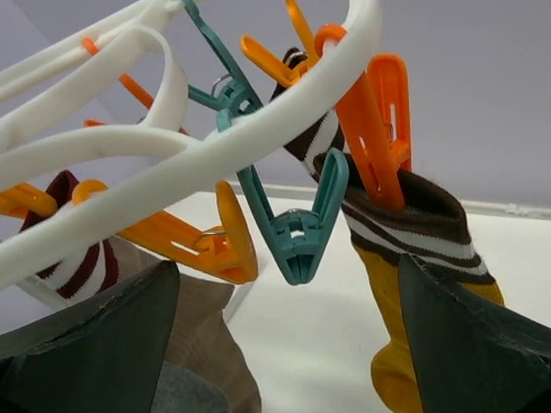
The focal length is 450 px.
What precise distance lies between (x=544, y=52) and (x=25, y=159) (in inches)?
16.49

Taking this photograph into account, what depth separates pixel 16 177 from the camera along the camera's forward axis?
0.153m

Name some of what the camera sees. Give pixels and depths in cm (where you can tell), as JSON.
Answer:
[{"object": "mustard sock", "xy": [419, 236], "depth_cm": 17.2}, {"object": "hanger", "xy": [357, 6]}]

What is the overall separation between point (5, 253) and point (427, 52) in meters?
0.420

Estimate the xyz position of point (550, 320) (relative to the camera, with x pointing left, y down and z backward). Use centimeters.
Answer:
(-28.1, 11.7, -43.5)

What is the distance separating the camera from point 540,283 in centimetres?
46.2

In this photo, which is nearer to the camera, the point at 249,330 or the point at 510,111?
the point at 510,111

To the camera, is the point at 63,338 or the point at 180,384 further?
the point at 180,384

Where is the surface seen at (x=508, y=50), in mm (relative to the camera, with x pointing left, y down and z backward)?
(-216, -145, -398)

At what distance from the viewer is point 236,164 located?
0.413ft

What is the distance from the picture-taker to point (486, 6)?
1.227 feet

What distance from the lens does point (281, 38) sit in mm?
494

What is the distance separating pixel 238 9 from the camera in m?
0.478

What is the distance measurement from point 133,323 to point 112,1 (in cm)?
53.1

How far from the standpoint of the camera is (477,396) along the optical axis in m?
0.082

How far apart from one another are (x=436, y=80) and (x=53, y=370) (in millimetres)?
463

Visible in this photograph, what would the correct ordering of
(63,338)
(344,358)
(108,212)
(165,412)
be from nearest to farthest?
(63,338)
(108,212)
(165,412)
(344,358)

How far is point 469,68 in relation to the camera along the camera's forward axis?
16.95 inches
